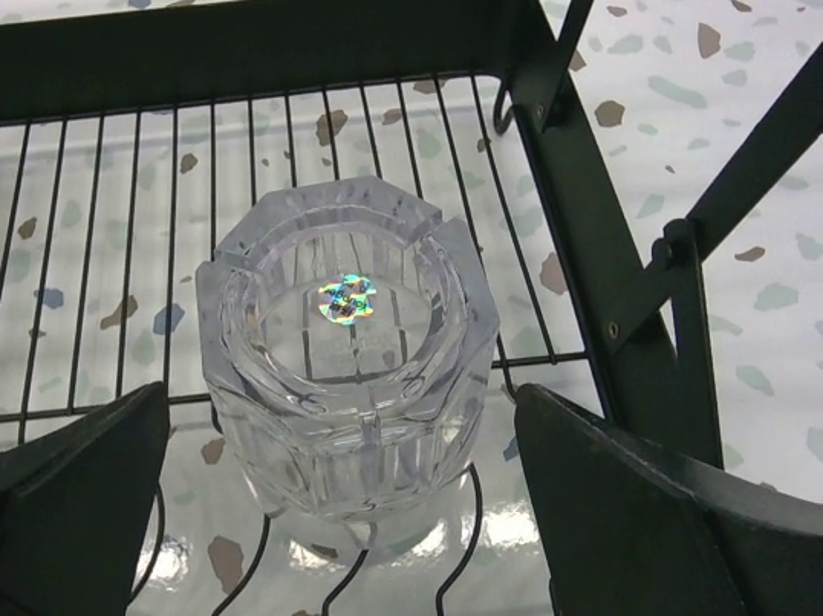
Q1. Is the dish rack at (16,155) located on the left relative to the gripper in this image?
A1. yes

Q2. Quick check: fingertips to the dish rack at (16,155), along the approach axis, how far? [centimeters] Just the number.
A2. 17.9

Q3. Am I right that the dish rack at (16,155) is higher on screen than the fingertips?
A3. yes

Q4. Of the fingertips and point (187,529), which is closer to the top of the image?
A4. the fingertips

